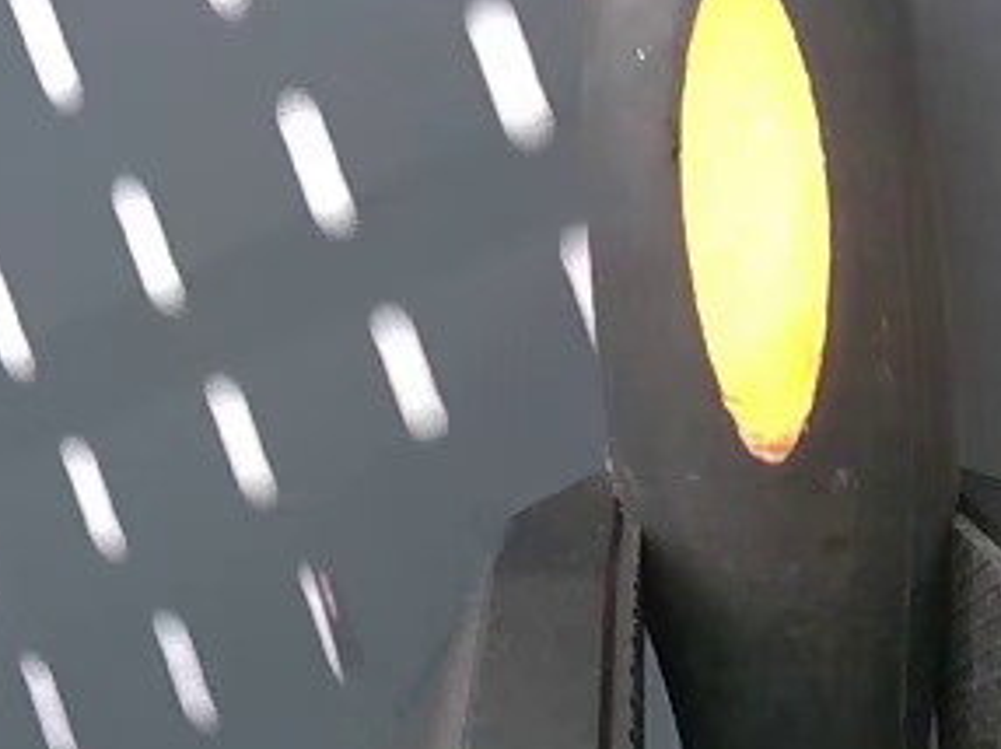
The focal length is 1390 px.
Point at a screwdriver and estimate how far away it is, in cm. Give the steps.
Position in the image: (768, 302)
Edge pixels: (640, 530), (953, 500)
Apparent span = √((953 - 640)² + (530 - 500)²) = 314 px
Actual span ≈ 2.0 cm
Depth = focal length × actual span / apparent span = 1390 × 2.0 / 314 = 8.9 cm
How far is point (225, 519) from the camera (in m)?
0.147
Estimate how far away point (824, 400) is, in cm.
8.4
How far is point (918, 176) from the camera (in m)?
0.091
